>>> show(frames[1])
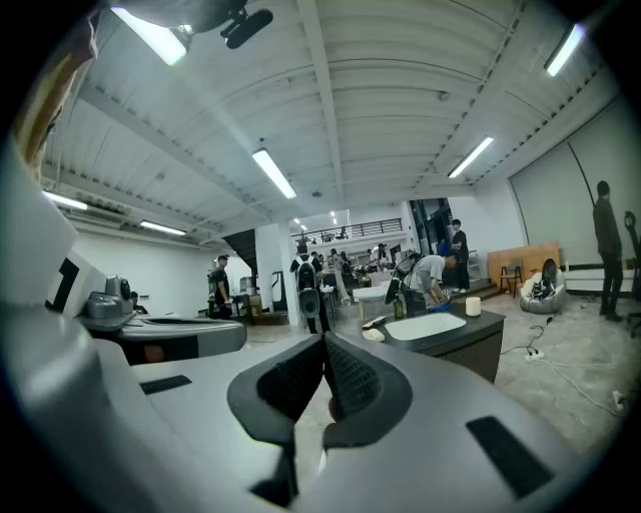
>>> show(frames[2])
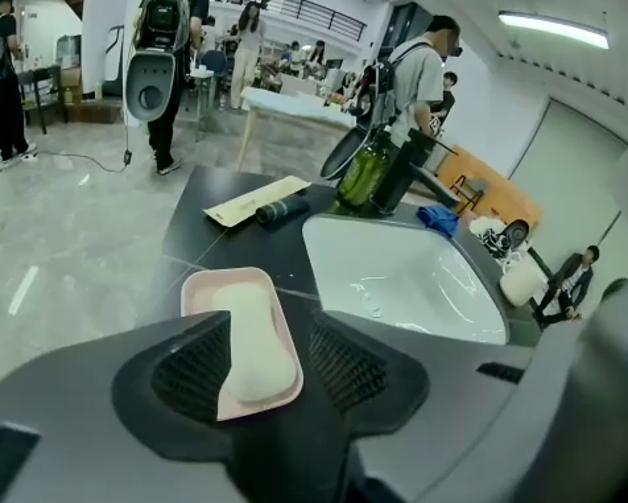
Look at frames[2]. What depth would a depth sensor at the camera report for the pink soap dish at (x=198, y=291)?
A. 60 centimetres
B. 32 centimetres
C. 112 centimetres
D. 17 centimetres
D
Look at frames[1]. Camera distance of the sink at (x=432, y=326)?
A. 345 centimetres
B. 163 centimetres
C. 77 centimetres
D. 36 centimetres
C
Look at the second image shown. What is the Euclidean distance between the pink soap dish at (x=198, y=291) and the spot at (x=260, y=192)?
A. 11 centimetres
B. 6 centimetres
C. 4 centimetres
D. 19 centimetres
D
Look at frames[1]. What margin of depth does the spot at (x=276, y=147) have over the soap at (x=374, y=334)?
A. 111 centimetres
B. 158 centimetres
A
